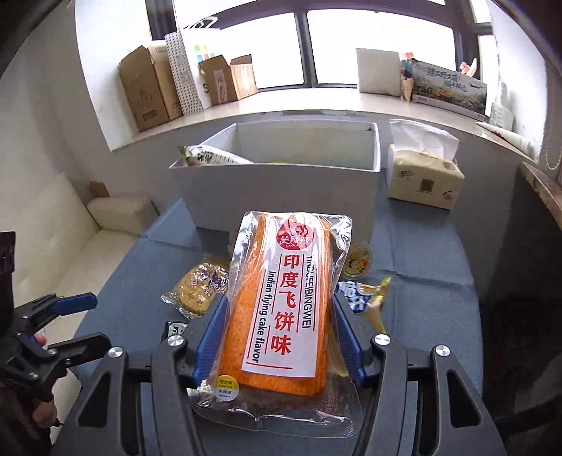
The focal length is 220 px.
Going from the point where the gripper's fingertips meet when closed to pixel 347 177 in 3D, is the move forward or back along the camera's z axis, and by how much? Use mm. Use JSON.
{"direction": "forward", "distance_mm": 73}

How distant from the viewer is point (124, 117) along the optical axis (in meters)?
0.667

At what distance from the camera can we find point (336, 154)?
1.240 ft

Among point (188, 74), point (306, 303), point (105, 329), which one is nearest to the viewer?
point (306, 303)

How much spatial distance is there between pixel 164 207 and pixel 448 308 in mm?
939

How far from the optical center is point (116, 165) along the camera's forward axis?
712 millimetres

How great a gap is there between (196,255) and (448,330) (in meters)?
0.359

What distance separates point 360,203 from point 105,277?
933mm

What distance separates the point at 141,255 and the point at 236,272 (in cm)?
30.3

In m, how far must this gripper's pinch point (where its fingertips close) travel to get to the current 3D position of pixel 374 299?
0.091

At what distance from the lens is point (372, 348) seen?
0.072 m

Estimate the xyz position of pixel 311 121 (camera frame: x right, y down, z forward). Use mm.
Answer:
(63, -225, 353)

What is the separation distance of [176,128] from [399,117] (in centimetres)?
57.9

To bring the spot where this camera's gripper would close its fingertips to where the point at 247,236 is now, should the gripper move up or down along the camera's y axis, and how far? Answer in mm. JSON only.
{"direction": "up", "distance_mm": 41}

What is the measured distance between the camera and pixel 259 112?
0.436 meters

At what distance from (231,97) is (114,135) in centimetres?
54.0

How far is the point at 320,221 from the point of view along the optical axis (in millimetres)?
151

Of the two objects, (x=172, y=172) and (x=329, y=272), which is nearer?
(x=329, y=272)

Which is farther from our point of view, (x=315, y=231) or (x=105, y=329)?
(x=105, y=329)

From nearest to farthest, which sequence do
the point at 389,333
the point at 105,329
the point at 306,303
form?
1. the point at 306,303
2. the point at 389,333
3. the point at 105,329

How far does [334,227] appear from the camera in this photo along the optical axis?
151mm

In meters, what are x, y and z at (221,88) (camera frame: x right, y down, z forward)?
(-0.219, -0.613, 0.677)

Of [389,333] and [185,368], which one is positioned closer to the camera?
[185,368]

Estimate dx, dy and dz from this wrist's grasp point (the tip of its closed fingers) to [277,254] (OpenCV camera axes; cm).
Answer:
(-0.1, -2.9, 0.7)

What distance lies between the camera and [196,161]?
265 millimetres

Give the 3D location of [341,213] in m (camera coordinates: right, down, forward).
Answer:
(0.073, -0.034, 0.236)

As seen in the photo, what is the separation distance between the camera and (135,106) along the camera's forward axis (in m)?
0.668
